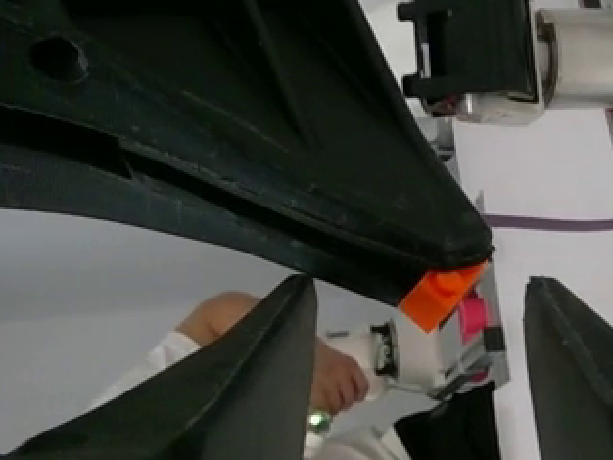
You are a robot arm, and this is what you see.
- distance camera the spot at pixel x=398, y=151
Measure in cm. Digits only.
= 14.9
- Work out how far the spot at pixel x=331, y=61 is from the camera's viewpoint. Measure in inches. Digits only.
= 6.4
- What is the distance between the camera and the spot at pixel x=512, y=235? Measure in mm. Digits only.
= 823
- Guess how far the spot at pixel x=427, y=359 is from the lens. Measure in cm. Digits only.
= 113.5
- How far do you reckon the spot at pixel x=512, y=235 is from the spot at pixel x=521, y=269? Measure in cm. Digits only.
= 4.4
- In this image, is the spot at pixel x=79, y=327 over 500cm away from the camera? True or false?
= false
